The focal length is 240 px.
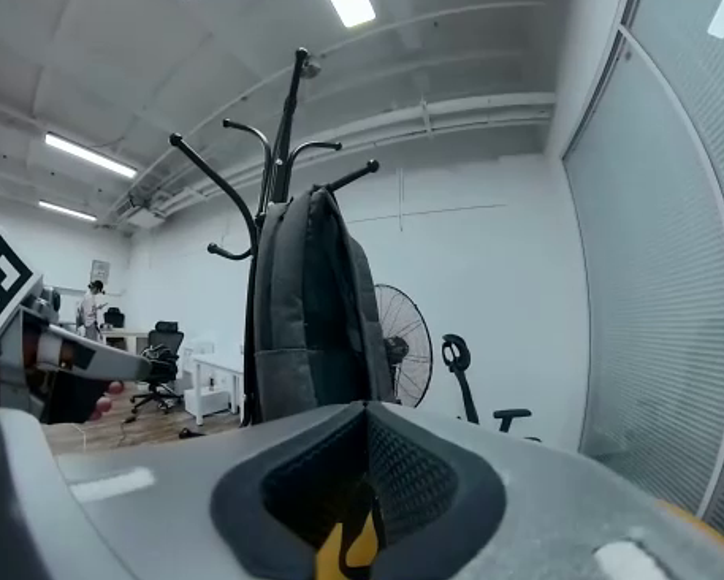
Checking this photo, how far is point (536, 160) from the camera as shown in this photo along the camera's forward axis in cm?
158.2

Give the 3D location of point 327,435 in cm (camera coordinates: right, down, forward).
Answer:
(-1.3, 5.2, 7.8)

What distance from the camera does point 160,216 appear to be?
10.243ft

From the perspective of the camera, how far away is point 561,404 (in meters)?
1.23

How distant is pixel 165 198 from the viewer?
297.9 centimetres

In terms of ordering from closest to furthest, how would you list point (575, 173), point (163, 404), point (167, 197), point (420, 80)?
point (575, 173)
point (420, 80)
point (163, 404)
point (167, 197)

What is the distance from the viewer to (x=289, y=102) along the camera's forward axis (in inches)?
14.62

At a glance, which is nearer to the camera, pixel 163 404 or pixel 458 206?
pixel 458 206

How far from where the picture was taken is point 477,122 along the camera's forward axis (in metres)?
1.47

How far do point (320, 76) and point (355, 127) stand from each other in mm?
736

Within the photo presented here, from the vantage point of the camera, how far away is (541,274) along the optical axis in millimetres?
1462

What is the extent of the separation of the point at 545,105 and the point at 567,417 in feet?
7.13

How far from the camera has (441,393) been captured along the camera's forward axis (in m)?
1.63

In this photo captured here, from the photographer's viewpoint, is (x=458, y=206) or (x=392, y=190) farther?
(x=392, y=190)

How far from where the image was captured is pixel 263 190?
0.41 meters

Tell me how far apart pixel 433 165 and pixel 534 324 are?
5.113ft

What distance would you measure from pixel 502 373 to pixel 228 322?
276.0cm

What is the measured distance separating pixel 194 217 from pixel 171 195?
18.85 inches

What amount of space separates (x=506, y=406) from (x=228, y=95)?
3779 millimetres

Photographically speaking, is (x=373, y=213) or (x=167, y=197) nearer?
(x=373, y=213)

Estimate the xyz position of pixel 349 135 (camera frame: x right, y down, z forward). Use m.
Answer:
(-0.106, -1.269, 1.768)

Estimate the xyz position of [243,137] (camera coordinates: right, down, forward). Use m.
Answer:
(-1.397, -1.795, 2.371)

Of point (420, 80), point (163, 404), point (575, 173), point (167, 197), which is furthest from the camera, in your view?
point (167, 197)
